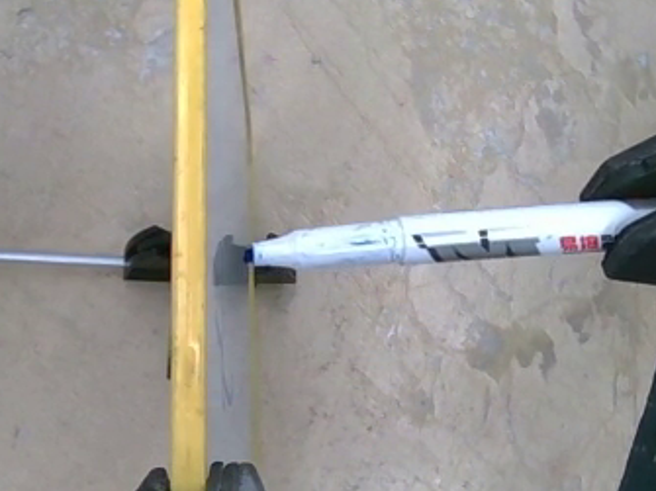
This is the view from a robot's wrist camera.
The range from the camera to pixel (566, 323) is 41.6 cm.
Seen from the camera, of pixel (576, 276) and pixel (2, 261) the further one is pixel (576, 276).
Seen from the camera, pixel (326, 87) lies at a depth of 42.0 cm.
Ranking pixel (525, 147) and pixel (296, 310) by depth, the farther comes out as pixel (525, 147).
